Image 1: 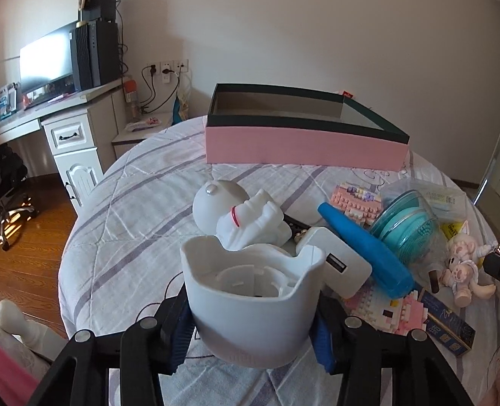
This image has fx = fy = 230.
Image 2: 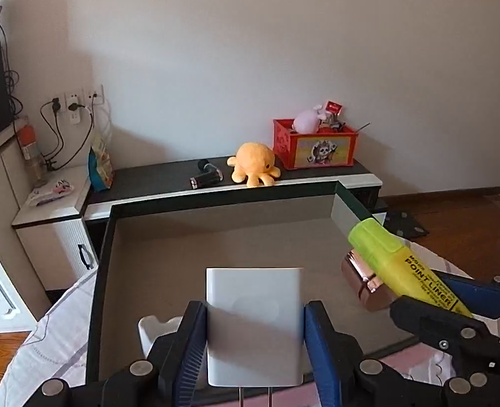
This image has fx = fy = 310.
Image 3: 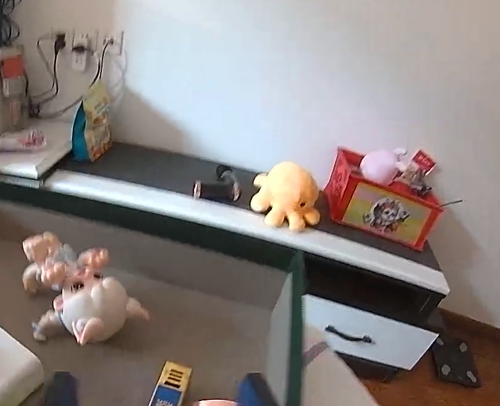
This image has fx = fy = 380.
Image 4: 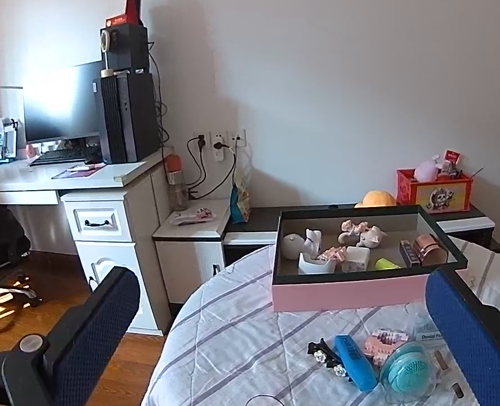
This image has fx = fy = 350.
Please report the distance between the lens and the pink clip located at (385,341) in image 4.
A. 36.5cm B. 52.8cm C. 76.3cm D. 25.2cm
A. 36.5cm
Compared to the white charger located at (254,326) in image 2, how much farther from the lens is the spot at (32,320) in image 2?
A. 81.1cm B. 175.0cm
A. 81.1cm
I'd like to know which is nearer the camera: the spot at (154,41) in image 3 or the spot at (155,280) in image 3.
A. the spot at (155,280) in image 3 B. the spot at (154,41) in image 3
A. the spot at (155,280) in image 3
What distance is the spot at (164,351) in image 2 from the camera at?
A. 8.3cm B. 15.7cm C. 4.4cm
A. 8.3cm
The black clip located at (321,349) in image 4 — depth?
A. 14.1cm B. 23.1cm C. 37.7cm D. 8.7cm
C. 37.7cm
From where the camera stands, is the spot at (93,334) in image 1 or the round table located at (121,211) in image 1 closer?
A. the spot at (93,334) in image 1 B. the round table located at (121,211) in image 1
A. the spot at (93,334) in image 1
